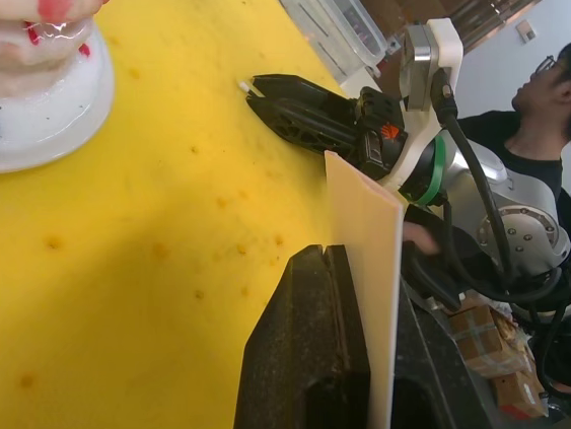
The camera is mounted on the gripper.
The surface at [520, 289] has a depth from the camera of 256 millimeters.
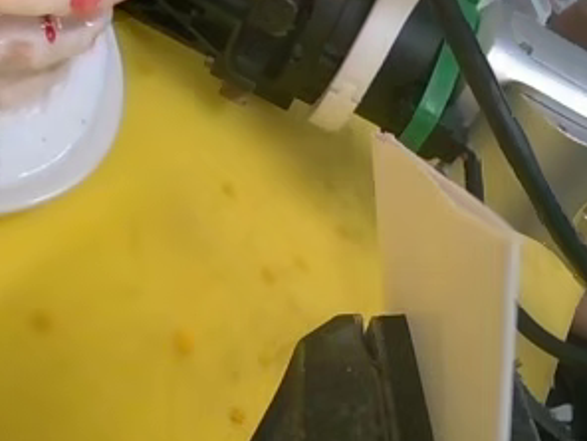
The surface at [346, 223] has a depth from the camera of 227 millimeters.
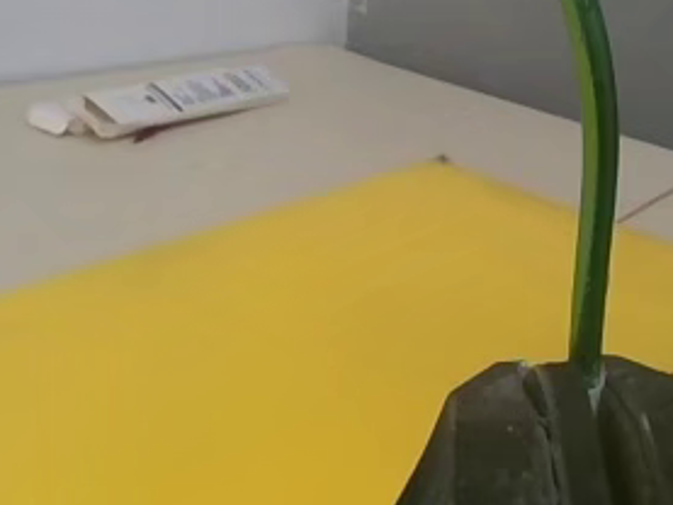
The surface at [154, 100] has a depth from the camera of 561 millimeters.
